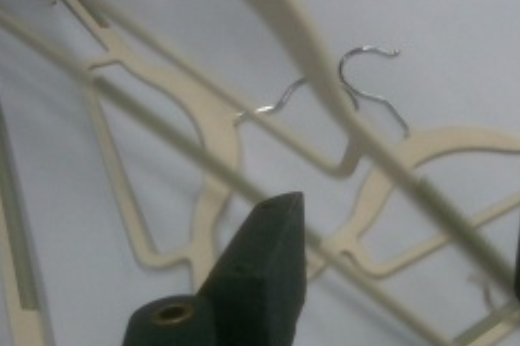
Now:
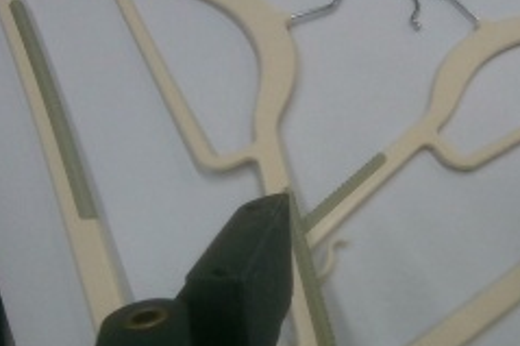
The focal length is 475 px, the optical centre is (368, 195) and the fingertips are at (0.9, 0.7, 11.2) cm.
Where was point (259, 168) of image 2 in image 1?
[192, 268]
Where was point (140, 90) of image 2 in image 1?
[92, 180]
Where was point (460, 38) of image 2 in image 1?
[390, 144]
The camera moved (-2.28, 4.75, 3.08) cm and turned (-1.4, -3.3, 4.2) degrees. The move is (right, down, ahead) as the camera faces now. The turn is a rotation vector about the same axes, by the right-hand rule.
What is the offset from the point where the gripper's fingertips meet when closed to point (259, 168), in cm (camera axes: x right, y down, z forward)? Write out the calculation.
Match in image 1: (192, 268)
Lens distortion: small
With the camera's turn undone = (192, 268) rotated by (1.4, 3.3, -4.2) degrees = (228, 266)
Parallax in y = 266 - 168 = 98 px
Pixels from centre = 266 - 195 = 71 px
Depth = (focal length * move down - pixels from centre * move ahead) / parallax = (475 * 4.75 - 71 * 3.08) / 98 = (2256.25 - 218.68) / 98 = 2037.57 / 98 = 20.8 cm
Right of the camera = (x - centre x) * depth / focal length = (259 - 368) * 20.8 / 475 = -4.8 cm
Down from the camera = (y - centre y) * depth / focal length = (168 - 195) * 20.8 / 475 = -1.2 cm
From the fingertips = (right, down, depth) - fingertips = (-4.8, -1.2, 20.8) - (0.9, 0.7, 11.2) = (-5.7, -1.9, 9.6) cm
If I closed now, would that point be between the fingertips? no
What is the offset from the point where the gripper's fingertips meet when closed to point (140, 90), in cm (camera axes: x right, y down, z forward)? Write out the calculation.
Match in image 1: (92, 180)
Lens distortion: small
With the camera's turn undone = (92, 180) rotated by (1.4, 3.3, -4.2) degrees = (127, 188)
Parallax in y = 188 - 90 = 98 px
Pixels from centre = 188 - 195 = -7 px
Depth = (focal length * move down - pixels from centre * move ahead) / parallax = (475 * 4.75 - (-7) * 3.08) / 98 = (2256.25 - (-21.56)) / 98 = 2277.81 / 98 = 23.2 cm
Right of the camera = (x - centre x) * depth / focal length = (140 - 368) * 23.2 / 475 = -11.1 cm
Down from the camera = (y - centre y) * depth / focal length = (90 - 195) * 23.2 / 475 = -5.1 cm
From the fingertips = (right, down, depth) - fingertips = (-11.1, -5.1, 23.2) - (0.9, 0.7, 11.2) = (-12.0, -5.8, 12.0) cm
If I closed now, would that point be between the fingertips? no
